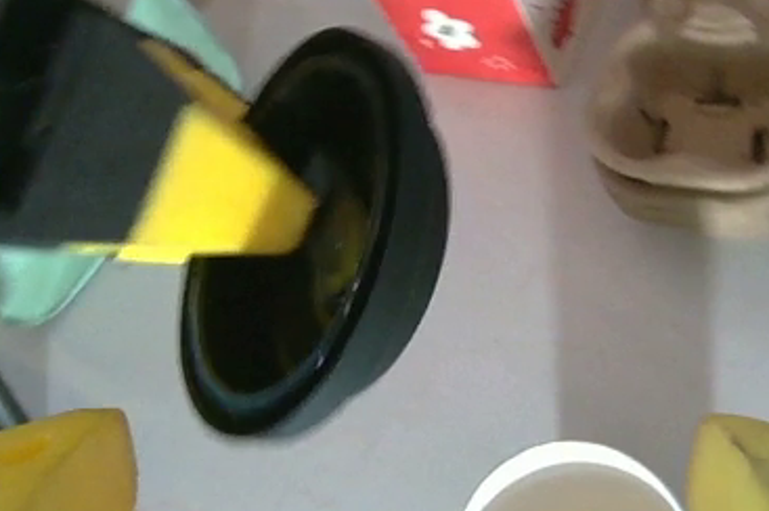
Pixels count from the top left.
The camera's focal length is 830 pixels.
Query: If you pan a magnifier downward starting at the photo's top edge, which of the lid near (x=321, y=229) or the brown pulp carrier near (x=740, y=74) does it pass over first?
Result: the brown pulp carrier
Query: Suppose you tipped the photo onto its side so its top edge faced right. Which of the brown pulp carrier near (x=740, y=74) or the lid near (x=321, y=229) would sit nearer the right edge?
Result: the brown pulp carrier
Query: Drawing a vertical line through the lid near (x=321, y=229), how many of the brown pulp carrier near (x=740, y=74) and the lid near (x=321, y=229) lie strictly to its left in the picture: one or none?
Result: none
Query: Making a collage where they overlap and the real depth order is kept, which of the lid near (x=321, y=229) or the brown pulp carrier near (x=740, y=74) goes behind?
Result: the brown pulp carrier
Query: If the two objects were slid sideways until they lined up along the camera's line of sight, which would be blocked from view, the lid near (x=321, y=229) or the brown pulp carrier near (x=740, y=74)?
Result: the brown pulp carrier
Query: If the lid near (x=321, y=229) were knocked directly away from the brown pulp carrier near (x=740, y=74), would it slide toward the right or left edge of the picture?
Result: left
